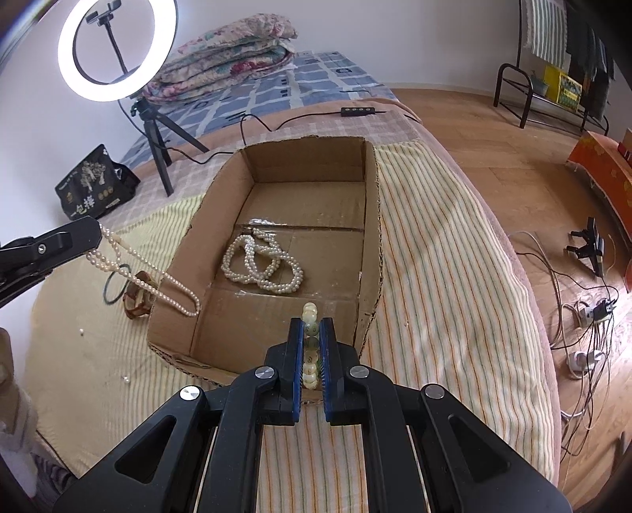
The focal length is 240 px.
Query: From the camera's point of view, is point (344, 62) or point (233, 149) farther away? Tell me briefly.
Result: Point (344, 62) lies farther out.
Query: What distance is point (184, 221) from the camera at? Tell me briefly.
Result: The camera is 31.7cm from point (184, 221).
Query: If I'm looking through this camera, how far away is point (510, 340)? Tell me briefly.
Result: 15.8cm, roughly.
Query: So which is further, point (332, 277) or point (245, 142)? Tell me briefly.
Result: I think point (245, 142).
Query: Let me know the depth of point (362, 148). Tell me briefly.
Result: The camera is 24.9cm from point (362, 148).
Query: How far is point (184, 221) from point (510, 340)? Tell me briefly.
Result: Close to 42.0cm.
